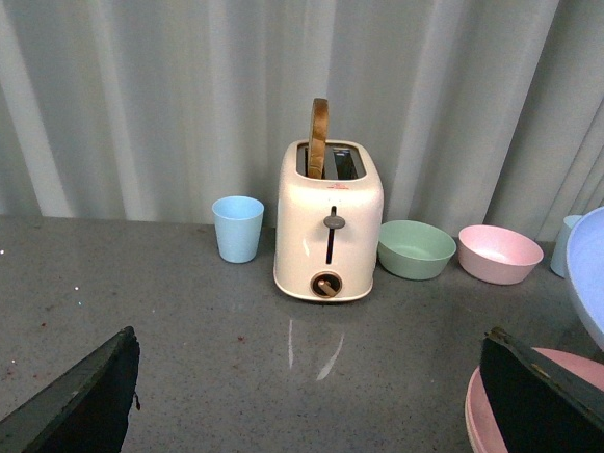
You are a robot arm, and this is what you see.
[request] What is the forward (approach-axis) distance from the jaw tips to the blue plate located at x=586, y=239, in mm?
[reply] around 248 mm
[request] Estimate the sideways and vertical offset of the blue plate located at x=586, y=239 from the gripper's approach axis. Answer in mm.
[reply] right 275 mm; down 102 mm
